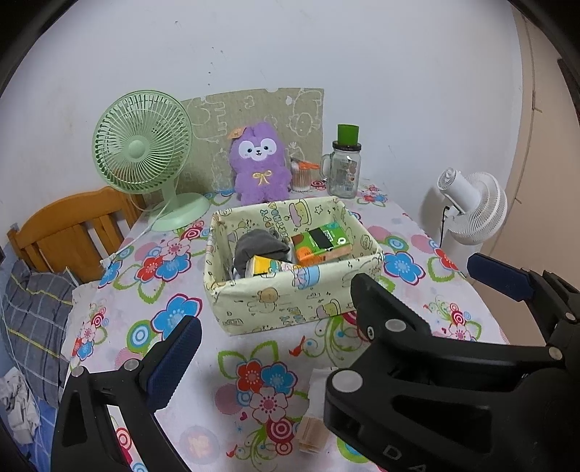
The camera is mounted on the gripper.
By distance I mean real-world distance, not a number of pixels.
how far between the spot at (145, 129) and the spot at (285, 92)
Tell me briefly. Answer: Just about 14.5 inches.
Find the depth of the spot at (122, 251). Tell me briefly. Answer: About 16.0 inches from the camera.
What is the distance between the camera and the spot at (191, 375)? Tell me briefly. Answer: Looks like 8.6 inches.
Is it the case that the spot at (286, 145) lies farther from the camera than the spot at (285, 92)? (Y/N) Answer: Y
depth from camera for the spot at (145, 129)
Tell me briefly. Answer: It's roughly 11.2 inches from the lens.
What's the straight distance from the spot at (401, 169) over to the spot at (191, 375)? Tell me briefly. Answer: I'd say 31.7 inches.
